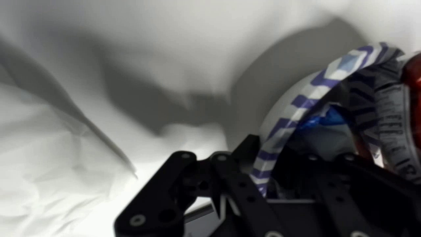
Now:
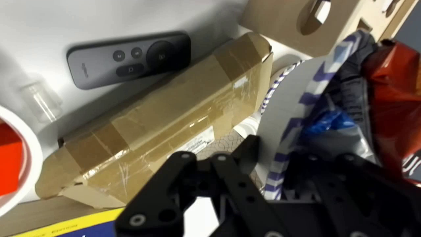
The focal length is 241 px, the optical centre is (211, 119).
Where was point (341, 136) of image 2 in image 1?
moved
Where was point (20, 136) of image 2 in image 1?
out of view
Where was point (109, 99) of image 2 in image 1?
out of view
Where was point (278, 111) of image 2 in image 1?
moved
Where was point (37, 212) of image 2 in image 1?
out of view
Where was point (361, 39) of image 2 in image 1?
moved
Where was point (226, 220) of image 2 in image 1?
on the gripper
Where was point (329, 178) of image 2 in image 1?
on the gripper
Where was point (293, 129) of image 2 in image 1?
moved
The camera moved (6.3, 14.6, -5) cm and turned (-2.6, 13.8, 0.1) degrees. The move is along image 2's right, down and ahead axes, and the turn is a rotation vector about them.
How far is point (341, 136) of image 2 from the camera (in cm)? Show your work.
In image 1: it moved, so can't triangulate
Depth ≈ 13.3 cm
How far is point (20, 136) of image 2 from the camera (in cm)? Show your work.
In image 1: out of view, so can't triangulate
Depth ≈ 20.2 cm
